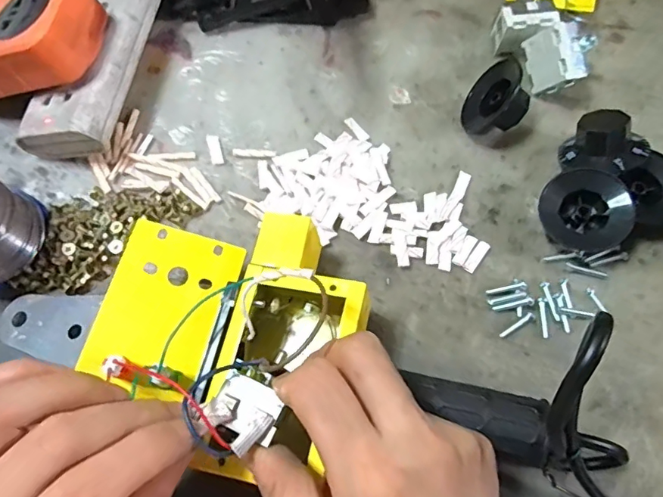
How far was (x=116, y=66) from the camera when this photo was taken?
1.006 feet

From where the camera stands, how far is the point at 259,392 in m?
0.21

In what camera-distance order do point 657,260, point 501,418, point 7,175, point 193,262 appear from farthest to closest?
1. point 7,175
2. point 657,260
3. point 193,262
4. point 501,418

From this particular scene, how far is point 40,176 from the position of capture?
0.32 meters

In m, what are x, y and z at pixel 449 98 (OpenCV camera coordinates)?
(0.080, -0.102, 0.332)

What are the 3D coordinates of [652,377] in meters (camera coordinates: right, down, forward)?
(0.174, 0.069, 0.263)

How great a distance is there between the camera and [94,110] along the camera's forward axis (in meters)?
0.29

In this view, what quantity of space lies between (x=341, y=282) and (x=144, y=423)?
0.346ft

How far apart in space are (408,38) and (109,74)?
0.20 m

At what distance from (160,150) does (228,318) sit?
145 mm

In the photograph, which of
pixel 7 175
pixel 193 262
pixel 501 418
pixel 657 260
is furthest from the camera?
pixel 7 175

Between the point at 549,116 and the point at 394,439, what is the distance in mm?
255

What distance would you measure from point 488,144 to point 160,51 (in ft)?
0.79

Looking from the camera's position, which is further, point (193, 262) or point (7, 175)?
point (7, 175)

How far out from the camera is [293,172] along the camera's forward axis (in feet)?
1.01

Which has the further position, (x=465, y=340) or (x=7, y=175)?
(x=7, y=175)

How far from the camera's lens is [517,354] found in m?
0.27

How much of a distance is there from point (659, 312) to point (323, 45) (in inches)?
10.84

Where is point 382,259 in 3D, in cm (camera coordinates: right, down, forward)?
(3.1, 0.7, 29.1)

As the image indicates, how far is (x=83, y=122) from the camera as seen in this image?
289mm

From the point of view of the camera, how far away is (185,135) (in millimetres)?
330

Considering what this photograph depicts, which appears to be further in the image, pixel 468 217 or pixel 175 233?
pixel 468 217

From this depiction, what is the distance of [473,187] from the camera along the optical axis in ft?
1.01
